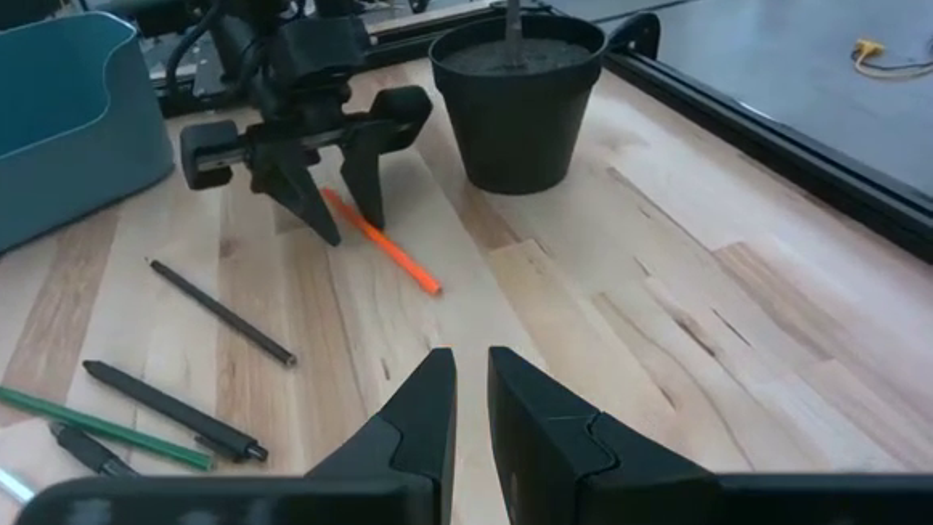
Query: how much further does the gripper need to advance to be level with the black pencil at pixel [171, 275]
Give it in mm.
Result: 248 millimetres.
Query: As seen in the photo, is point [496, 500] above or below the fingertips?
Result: Below.
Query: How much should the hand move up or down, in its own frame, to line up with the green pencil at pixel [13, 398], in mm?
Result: 116 millimetres down.
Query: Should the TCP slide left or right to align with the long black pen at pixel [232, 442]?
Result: Left.
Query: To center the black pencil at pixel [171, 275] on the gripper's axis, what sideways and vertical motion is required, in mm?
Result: 187 millimetres left / 73 millimetres down.
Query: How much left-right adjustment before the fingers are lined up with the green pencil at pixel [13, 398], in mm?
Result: 246 millimetres left.
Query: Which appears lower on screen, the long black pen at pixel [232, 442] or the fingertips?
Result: The long black pen at pixel [232, 442].
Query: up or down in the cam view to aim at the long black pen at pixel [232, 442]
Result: Down.
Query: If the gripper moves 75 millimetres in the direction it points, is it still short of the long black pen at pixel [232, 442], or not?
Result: Yes.
